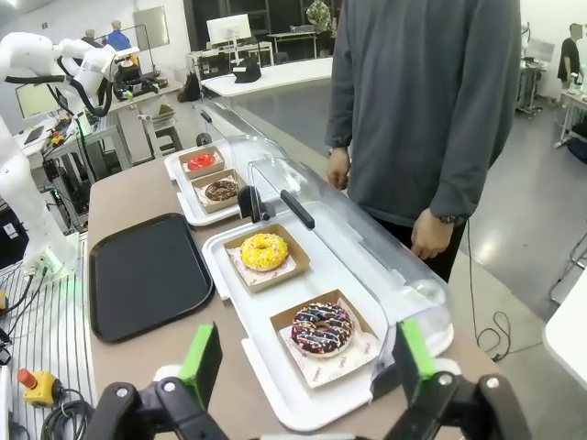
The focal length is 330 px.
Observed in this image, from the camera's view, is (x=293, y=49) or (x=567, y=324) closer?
(x=567, y=324)

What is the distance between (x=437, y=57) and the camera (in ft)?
1.677

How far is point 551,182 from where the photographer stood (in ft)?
7.356

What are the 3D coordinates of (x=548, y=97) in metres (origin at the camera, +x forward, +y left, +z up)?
(3.791, -4.009, 2.035)

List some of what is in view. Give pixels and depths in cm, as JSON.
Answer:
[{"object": "black tray", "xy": [147, 274], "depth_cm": 65.5}, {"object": "yellow donut", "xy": [264, 251], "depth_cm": 62.4}]

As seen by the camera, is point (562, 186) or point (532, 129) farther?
point (532, 129)

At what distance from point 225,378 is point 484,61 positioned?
682mm

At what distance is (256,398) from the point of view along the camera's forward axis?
435mm

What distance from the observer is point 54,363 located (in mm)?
630

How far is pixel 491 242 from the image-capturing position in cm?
178.9

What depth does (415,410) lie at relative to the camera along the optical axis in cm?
7.8

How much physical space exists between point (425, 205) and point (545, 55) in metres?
4.964

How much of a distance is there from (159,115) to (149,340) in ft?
8.939

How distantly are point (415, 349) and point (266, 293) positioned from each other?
49.5 centimetres

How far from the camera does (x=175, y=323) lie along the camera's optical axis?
1.809 feet

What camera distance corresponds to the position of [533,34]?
332.2cm

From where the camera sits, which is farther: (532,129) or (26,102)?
(532,129)

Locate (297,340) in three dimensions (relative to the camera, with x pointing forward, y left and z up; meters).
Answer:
(0.473, -0.005, -0.169)
